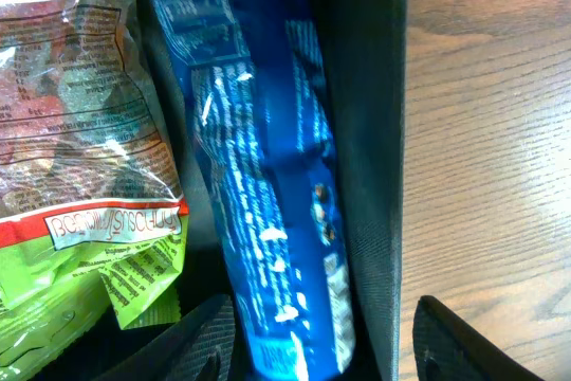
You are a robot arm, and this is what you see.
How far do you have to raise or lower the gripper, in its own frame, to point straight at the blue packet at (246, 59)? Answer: Up 0.062 m
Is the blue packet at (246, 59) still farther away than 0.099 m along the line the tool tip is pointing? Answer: No
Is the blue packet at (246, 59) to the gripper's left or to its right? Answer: Left
